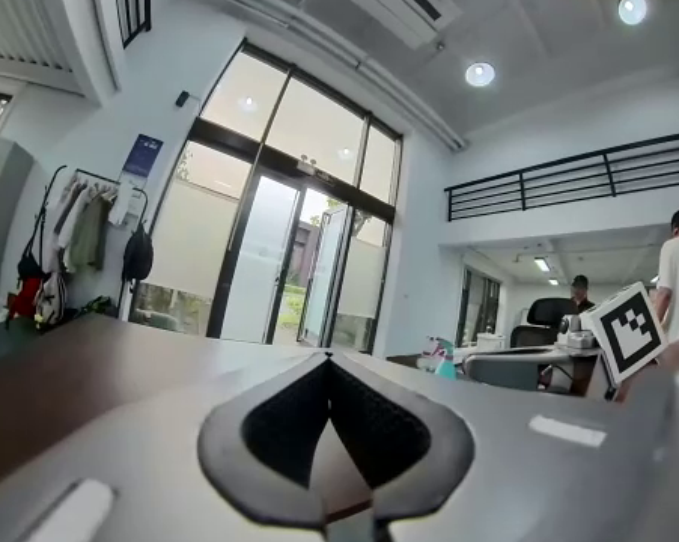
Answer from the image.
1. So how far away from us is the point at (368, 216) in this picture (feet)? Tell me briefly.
The camera is 12 feet from the point at (368, 216).
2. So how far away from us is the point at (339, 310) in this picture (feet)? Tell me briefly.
The camera is 11 feet from the point at (339, 310).
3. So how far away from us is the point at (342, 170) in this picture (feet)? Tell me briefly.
The camera is 11 feet from the point at (342, 170).
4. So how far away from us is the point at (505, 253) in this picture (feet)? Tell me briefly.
The camera is 16 feet from the point at (505, 253).
